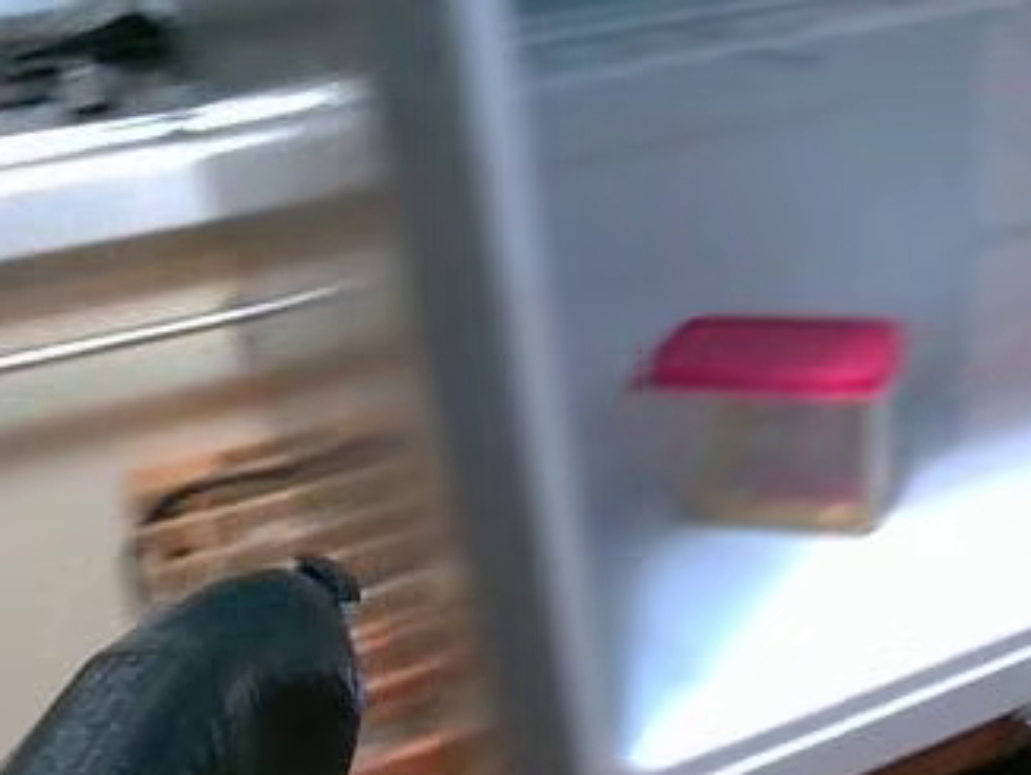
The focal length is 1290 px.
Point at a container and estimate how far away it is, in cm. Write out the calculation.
Position in the image: (776, 419)
Endpoints: (637, 425), (890, 425)
Span in the image = 890 - 637 = 253 px
Real span ≈ 9.9 cm
Distance = focal length · real span / span in the image = 1290 · 9.9 / 253 = 50.5 cm
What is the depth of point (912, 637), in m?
0.441
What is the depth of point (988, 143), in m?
0.609
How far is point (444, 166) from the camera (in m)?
0.290
